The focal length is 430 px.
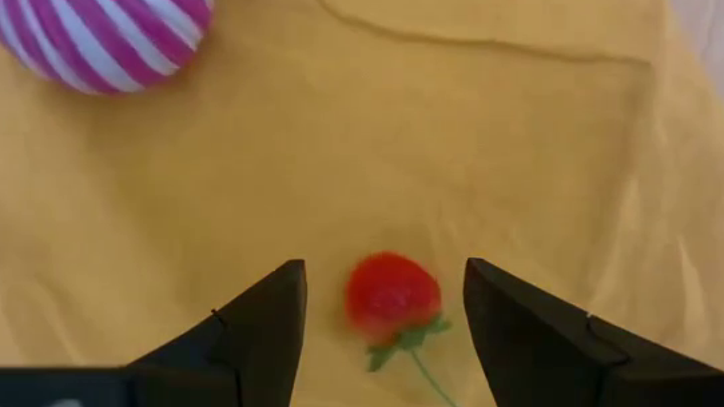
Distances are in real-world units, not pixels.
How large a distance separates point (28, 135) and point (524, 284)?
0.137 metres

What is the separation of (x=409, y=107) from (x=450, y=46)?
0.020 m

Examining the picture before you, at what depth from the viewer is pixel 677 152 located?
0.414ft

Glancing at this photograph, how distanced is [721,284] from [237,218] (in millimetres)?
142

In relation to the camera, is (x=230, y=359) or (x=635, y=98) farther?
(x=635, y=98)

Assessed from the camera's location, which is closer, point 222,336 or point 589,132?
point 222,336

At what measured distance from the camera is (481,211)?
12.6 cm

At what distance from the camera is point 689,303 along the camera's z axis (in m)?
0.130

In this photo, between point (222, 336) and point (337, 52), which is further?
point (337, 52)

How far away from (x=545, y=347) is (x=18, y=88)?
147 millimetres

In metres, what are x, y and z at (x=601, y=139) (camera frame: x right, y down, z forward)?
(0.068, -0.018, 0.125)

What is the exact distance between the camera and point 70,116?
119 millimetres

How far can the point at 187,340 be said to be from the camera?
0.063 meters

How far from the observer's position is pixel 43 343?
122 mm

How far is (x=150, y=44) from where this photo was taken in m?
0.097

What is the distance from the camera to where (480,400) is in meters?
0.130

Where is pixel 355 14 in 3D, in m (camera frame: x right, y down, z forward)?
(-0.002, -0.053, 0.121)

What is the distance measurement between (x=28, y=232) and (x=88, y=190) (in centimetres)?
2.2

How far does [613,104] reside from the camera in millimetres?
124

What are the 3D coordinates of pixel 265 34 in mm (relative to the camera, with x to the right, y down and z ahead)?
(-27, -48, 120)

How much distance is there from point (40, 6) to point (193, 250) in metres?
0.068
